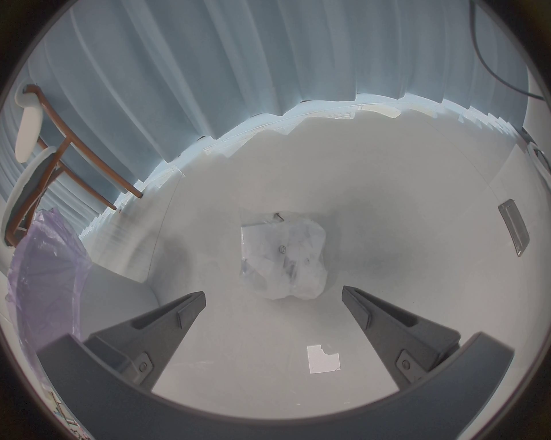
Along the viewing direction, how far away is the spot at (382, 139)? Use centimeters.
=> Roughly 26.6 cm.
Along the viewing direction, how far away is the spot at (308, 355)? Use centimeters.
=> Roughly 12.7 cm.
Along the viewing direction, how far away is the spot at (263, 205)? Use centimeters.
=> Roughly 26.1 cm.
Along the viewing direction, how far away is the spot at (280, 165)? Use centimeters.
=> Roughly 30.5 cm.
